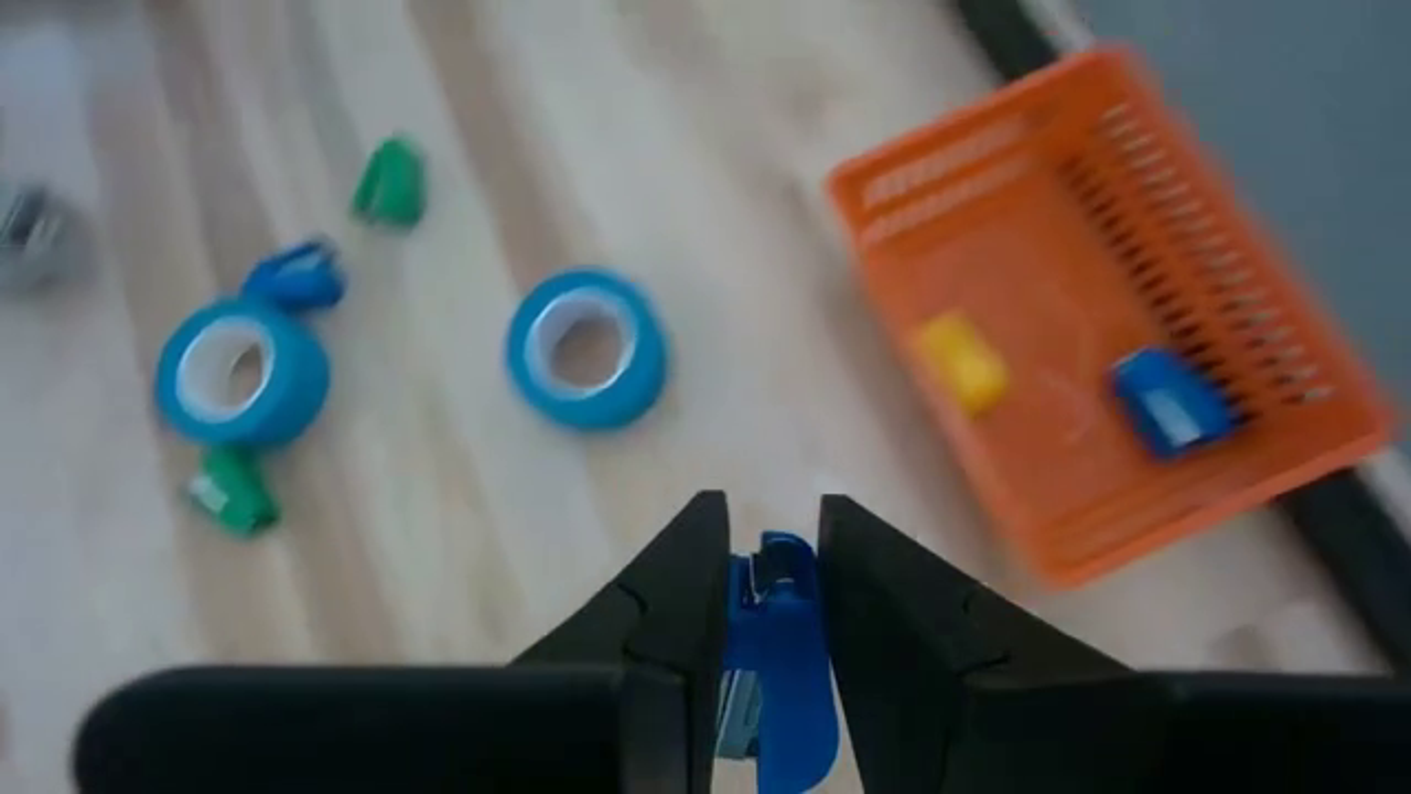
the orange bin span across: 115 millimetres
viewer distance to the small blue stapler: 96 millimetres
dist the small blue stapler at column 770, row 647 to the orange bin at column 1114, row 477: 216 millimetres
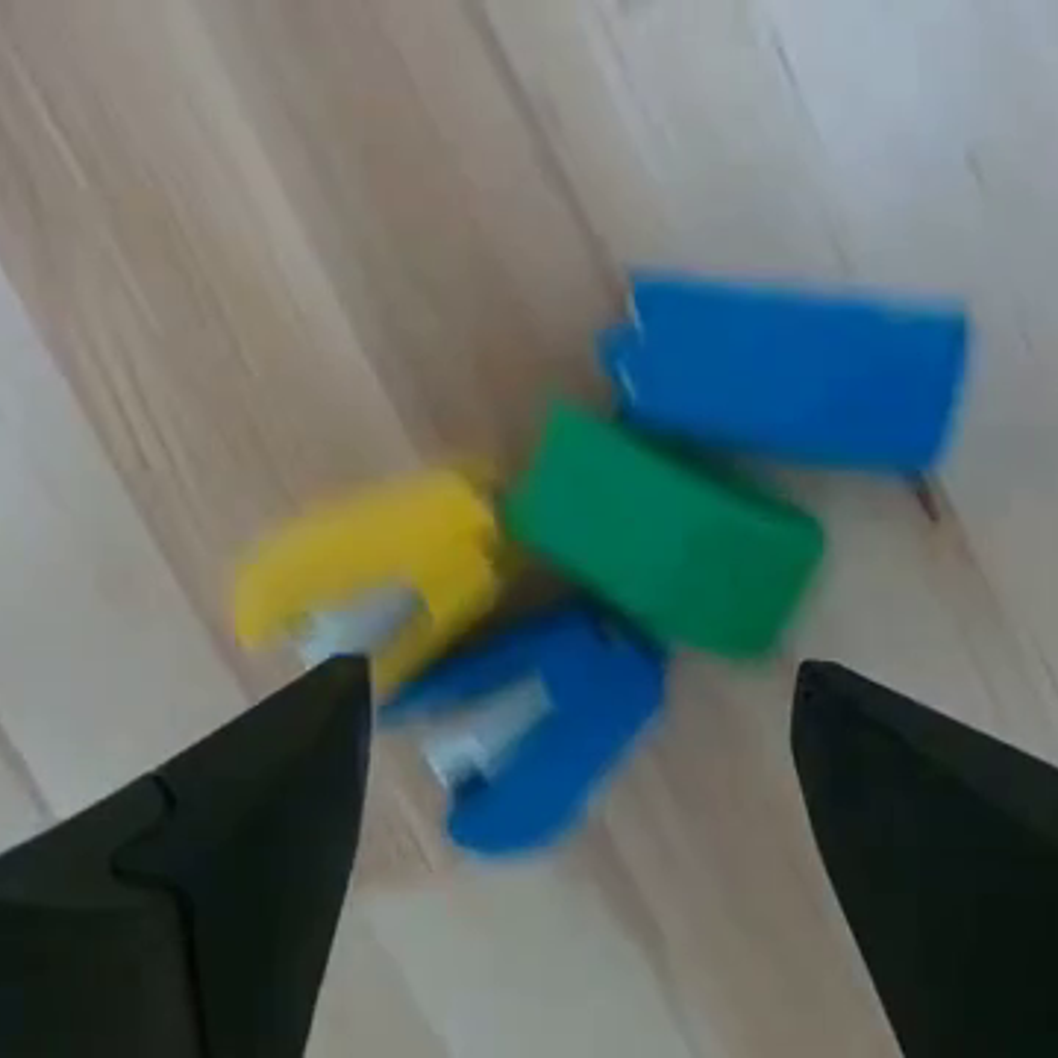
the blue stapler span across: 18 millimetres
viewer distance to the blue stapler: 102 millimetres
